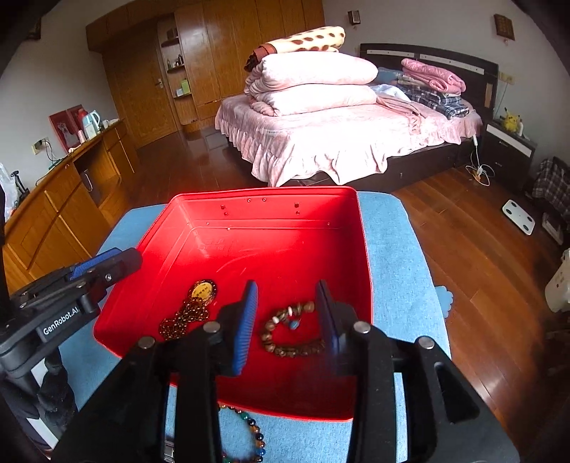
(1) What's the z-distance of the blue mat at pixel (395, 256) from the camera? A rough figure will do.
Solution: 24 cm
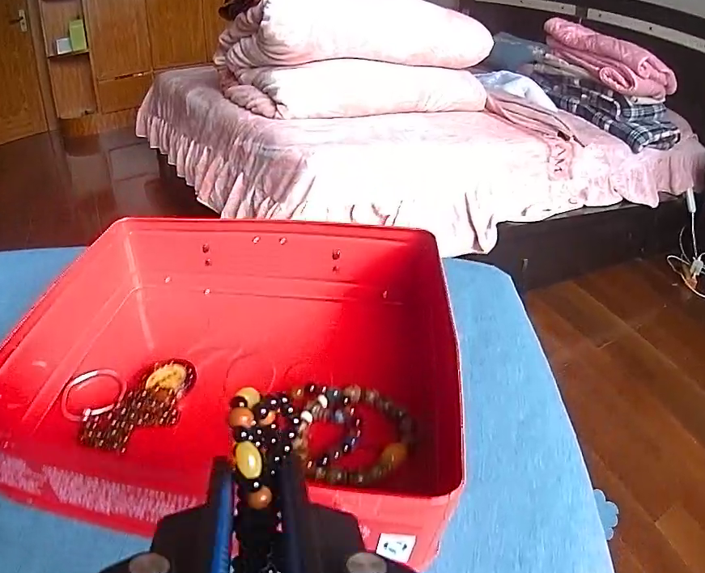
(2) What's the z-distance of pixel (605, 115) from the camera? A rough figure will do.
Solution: 142 cm
